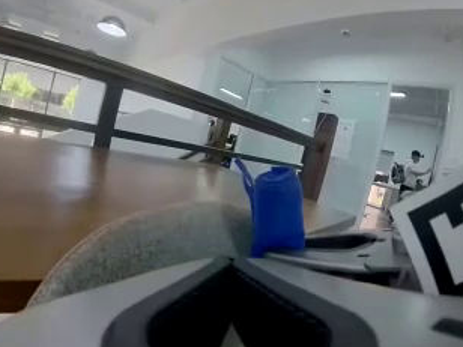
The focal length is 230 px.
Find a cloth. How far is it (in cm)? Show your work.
Pixel: (275, 209)
Endpoints: (250, 208), (301, 198)
Size in pixels = sqrt((301 - 250)^2 + (208 - 198)^2) = 52 px
Real size ≈ 4.5 cm
Depth = focal length * real size / size in pixels = 230 * 4.5 / 52 = 19.9 cm
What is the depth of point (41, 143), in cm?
50.6
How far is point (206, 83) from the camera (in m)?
3.80
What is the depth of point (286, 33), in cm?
236.0
